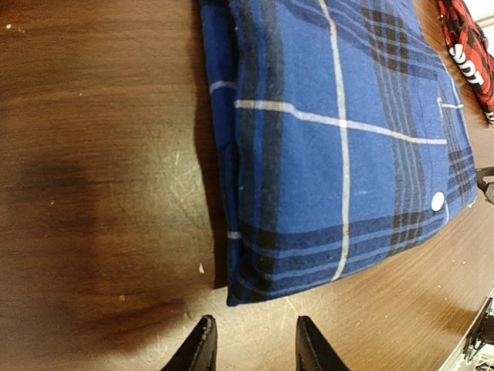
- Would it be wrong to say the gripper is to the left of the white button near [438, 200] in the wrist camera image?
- no
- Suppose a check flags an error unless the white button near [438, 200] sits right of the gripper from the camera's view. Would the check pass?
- yes
